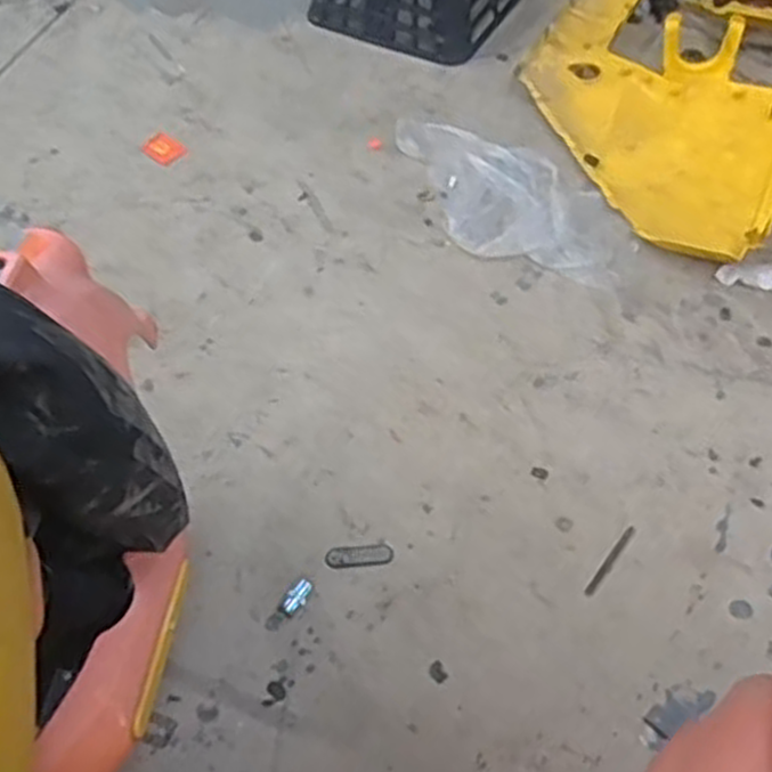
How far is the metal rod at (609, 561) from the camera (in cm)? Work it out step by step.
Edges: (634, 526), (586, 596)
Actual size ≈ 9.0 cm
Size in pixels = √((634 − 586)² + (596 − 526)²) = 85 px
Focal length ≈ 890 px
Distance from the camera = focal length × actual size / size in pixels = 890 × 9.0 / 85 = 94.2 cm
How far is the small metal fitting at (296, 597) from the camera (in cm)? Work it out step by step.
Edges: (311, 582), (280, 613)
Actual size ≈ 4.5 cm
Size in pixels = √((311 − 280)² + (613 − 582)²) = 44 px
Distance from the camera = focal length × actual size / size in pixels = 890 × 4.5 / 44 = 91.0 cm
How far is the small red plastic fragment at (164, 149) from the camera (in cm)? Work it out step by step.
Edges: (148, 139), (179, 159)
Actual size ≈ 5.6 cm
Size in pixels = √((179 − 148)² + (159 − 139)²) = 37 px
Distance from the camera = focal length × actual size / size in pixels = 890 × 5.6 / 37 = 134.7 cm
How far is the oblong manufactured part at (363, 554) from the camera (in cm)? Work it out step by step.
Edges: (324, 559), (394, 552)
Actual size ≈ 7.5 cm
Size in pixels = √((394 − 324)² + (559 − 552)²) = 70 px
Distance from the camera = focal length × actual size / size in pixels = 890 × 7.5 / 70 = 95.4 cm
